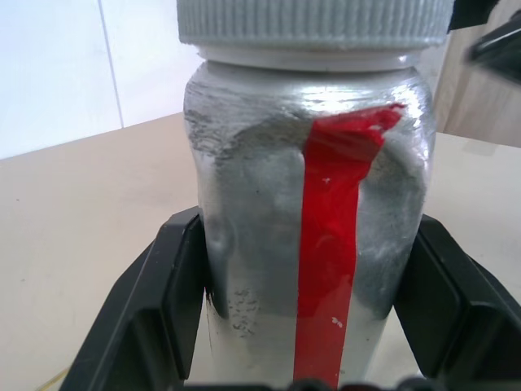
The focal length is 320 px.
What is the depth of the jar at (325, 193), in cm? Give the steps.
Physical span ≈ 4.6 cm
Edges: (199, 193), (425, 193)
Apparent span = 425 - 199 = 226 px
Distance from the camera = focal length * physical span / apparent span = 320 * 4.6 / 226 = 6.5 cm
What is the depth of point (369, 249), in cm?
6.4
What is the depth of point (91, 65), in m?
0.557
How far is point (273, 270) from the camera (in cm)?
6.6
